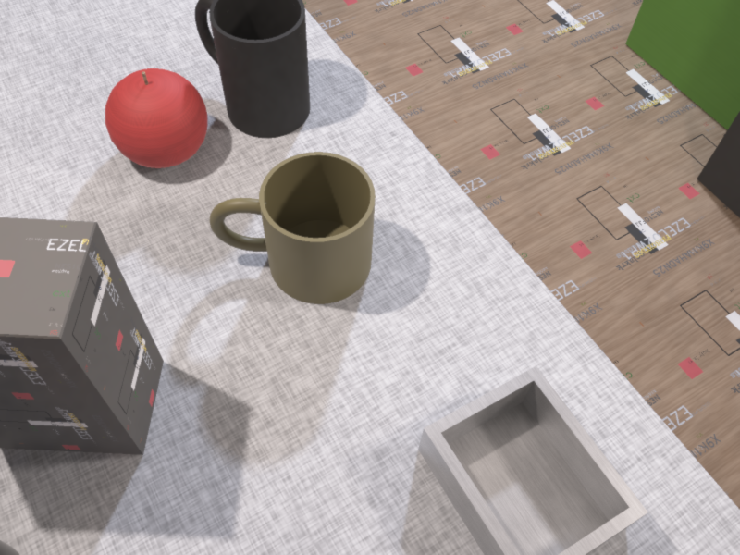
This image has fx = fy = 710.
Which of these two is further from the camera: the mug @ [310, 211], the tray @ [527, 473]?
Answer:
The mug.
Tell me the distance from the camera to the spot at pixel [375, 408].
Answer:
45.9 cm.
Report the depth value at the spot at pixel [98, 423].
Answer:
39.4 cm.
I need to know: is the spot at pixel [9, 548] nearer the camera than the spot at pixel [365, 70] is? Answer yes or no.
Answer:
Yes.
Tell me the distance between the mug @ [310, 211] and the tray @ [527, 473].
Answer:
23.7 cm.
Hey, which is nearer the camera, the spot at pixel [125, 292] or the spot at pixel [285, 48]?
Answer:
The spot at pixel [125, 292].
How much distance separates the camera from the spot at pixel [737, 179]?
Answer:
129.3 cm.
